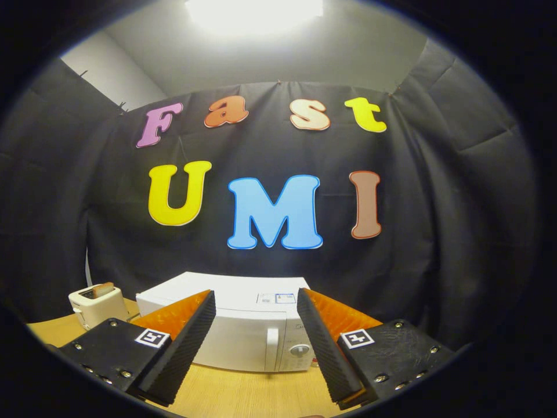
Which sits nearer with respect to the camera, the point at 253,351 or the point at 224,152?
the point at 253,351

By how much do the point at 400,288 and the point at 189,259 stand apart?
898 mm

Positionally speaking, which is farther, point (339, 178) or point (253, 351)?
point (339, 178)

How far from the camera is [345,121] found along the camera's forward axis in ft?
2.49

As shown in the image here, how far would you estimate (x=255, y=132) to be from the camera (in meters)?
0.74

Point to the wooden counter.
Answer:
(243, 395)

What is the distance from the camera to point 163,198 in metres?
0.68

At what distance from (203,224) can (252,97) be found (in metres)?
0.75

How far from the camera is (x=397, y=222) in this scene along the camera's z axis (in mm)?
674

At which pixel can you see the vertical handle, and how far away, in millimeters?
[271,347], 281 millimeters

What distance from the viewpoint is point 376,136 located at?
29.06 inches

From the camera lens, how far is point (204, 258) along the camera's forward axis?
650 millimetres

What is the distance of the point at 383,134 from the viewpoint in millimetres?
740

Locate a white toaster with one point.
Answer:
(97,306)

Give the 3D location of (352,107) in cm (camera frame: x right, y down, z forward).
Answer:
(38.6, -58.9, 77.7)

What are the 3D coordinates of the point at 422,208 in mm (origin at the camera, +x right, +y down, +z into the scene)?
(648, -13, 668)

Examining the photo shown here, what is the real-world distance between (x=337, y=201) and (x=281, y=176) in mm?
233

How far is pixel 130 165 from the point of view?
716 millimetres

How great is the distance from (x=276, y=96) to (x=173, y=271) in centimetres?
104.5

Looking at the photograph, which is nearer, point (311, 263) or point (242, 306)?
point (242, 306)
